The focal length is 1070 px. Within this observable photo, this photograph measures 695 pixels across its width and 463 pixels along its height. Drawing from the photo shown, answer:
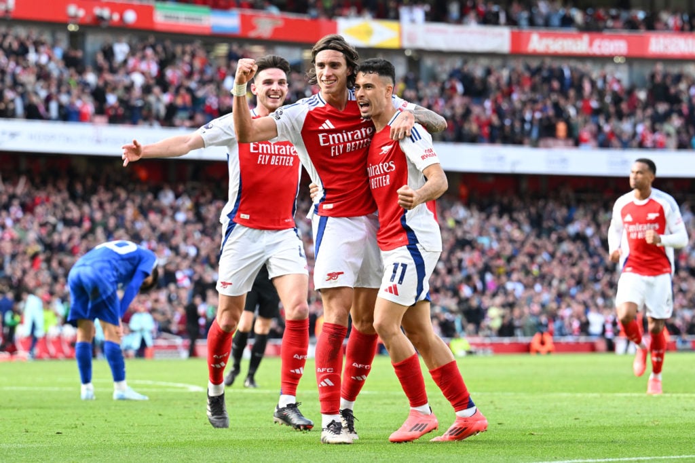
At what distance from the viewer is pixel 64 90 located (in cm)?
3162

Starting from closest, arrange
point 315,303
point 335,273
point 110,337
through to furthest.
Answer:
point 335,273 < point 110,337 < point 315,303

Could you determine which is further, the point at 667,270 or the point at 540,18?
the point at 540,18

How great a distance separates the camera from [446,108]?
3938 centimetres

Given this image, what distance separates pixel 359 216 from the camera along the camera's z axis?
749cm

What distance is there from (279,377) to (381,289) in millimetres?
9724

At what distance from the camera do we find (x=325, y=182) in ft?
24.9

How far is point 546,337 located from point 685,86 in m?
17.0

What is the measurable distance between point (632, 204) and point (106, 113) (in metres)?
22.1

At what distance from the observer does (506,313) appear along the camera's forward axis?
32344 mm

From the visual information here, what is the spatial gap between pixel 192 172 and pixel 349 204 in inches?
1170

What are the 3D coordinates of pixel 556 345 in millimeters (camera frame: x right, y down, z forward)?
(6187, 3370, 31734)

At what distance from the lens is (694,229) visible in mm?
40844

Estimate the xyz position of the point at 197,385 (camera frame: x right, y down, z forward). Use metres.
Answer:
(-2.05, 2.12, 14.69)

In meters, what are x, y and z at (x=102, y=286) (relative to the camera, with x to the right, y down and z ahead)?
(-2.70, 0.60, 11.80)

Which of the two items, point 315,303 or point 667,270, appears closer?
point 667,270

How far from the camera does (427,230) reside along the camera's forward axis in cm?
727

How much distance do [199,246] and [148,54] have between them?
24.5 feet

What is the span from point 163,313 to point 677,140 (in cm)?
2290

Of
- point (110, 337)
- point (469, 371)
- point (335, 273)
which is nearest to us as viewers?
point (335, 273)

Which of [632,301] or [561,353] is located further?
[561,353]

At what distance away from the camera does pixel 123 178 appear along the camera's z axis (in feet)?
113

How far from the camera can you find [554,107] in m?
40.6
